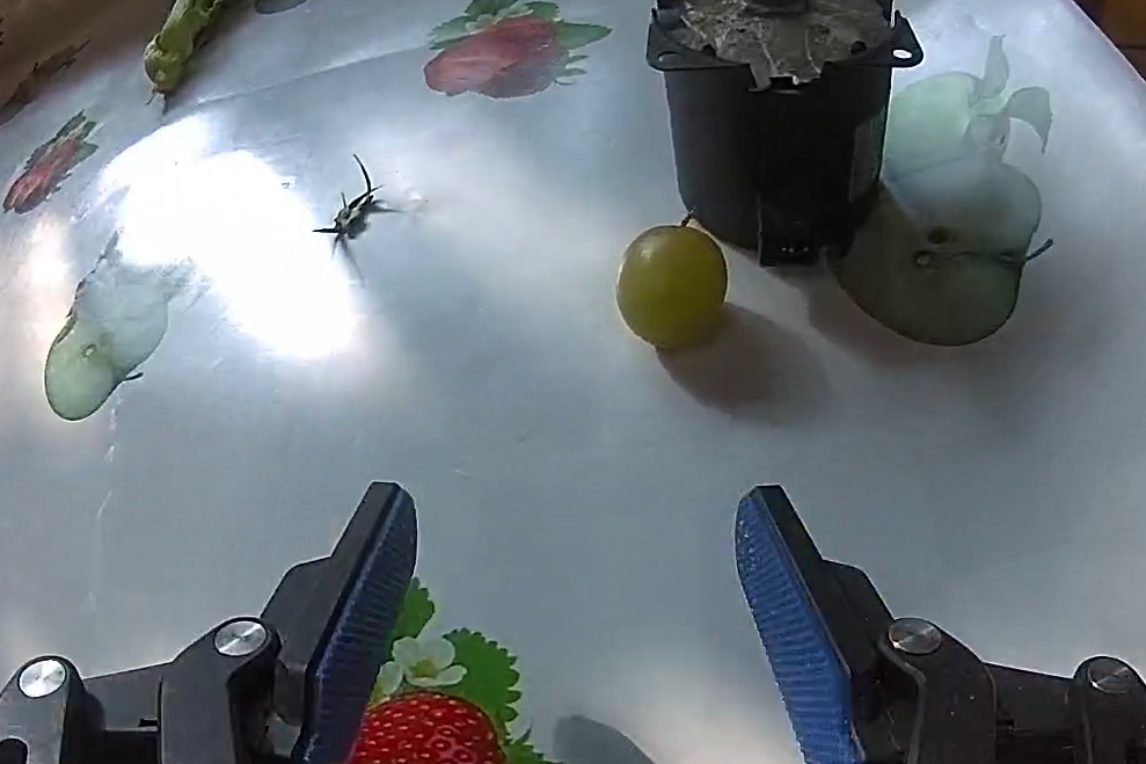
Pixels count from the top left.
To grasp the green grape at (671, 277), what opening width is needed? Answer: roughly 0.025 m
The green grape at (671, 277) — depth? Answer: roughly 0.157 m
